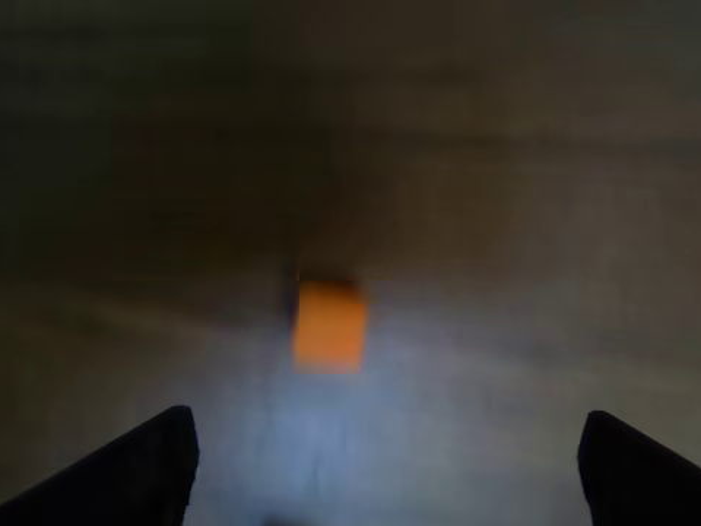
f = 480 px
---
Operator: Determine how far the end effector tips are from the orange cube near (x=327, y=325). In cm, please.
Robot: approximately 8.5 centimeters
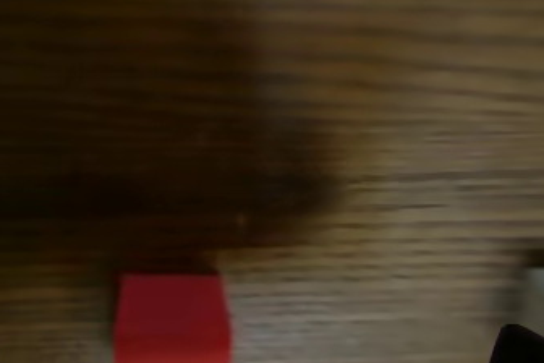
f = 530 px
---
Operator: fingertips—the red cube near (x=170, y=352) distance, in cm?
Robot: approximately 1.9 centimeters
